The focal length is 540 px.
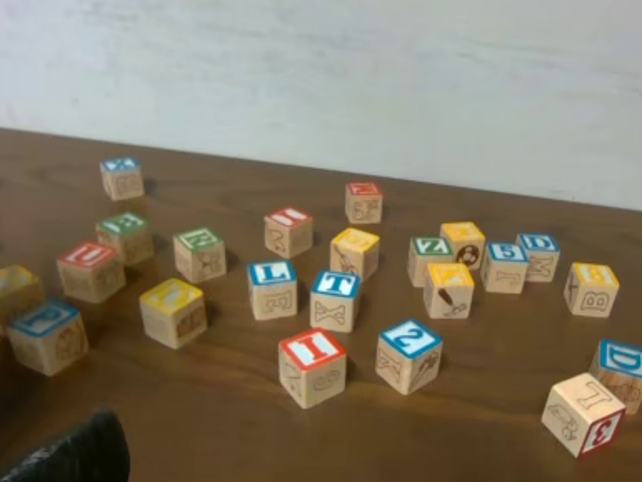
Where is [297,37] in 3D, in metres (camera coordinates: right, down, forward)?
(-0.022, -0.212, 0.580)

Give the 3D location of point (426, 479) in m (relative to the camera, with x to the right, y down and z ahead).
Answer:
(0.055, 0.126, 0.275)

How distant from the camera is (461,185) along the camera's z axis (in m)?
0.610

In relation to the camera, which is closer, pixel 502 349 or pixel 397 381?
pixel 397 381

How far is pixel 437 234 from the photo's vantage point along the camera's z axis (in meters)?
0.509

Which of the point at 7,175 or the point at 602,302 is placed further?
the point at 7,175

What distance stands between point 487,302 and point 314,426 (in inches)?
7.07

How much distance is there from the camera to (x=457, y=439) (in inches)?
11.70

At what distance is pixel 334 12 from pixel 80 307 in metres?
0.367

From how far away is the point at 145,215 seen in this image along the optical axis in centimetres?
53.0

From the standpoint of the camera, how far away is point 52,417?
31.8 cm

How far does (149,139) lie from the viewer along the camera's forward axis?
680 mm

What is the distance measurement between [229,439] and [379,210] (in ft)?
0.919

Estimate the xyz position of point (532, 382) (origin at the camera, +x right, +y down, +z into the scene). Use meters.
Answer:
(0.139, 0.093, 0.336)

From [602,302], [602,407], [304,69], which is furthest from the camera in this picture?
[304,69]

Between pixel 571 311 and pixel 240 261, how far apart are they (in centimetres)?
27.1

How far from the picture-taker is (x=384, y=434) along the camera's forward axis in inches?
11.90

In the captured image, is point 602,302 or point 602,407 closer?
point 602,407

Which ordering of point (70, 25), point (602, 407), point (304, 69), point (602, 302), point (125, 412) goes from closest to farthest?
point (602, 407) < point (125, 412) < point (602, 302) < point (304, 69) < point (70, 25)

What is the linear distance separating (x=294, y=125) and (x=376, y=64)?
0.117 meters

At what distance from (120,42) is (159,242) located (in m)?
0.275

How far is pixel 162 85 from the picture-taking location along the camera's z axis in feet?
2.111

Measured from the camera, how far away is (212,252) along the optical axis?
16.98 inches
